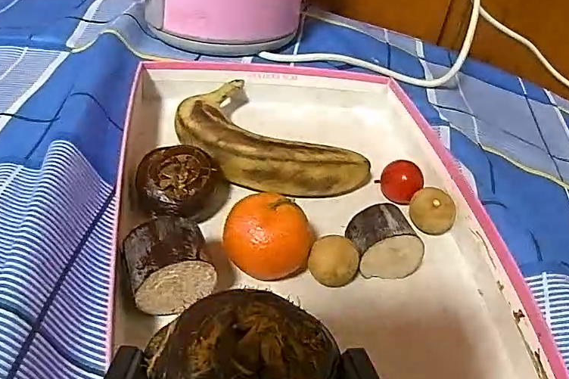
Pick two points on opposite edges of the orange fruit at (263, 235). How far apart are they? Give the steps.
Real size ≈ 3.9 cm
Edges: (225, 222), (310, 251)
Size in the image = sqrt((310 - 225)^2 + (251 - 222)^2) = 90 px
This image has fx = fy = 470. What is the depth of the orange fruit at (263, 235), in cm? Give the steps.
Distance from the camera = focal length * real size / size in the image = 470 * 3.9 / 90 = 20.4 cm
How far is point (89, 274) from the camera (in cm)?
20.4
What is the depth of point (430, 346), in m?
0.199
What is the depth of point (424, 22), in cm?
48.7
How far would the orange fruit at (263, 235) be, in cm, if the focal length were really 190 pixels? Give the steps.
Distance from the camera = focal length * real size / size in the image = 190 * 3.9 / 90 = 8.2 cm
